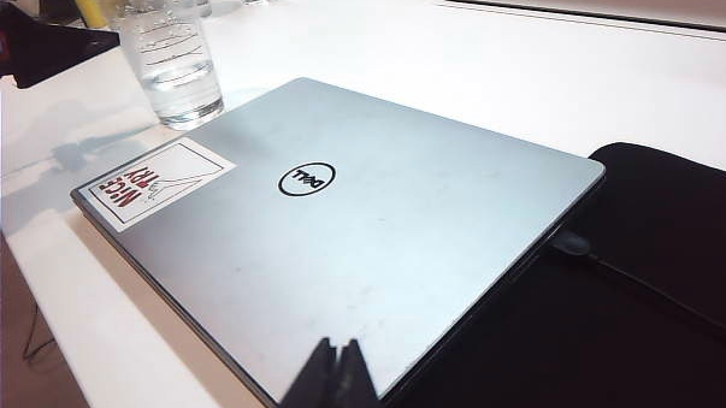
So is the laptop seen at (x=322, y=211) left of the fingers, or right of them? left
How far in front of the end effector tip, along its axis, is the laptop seen at (x=322, y=211), in millimetres? 209 mm
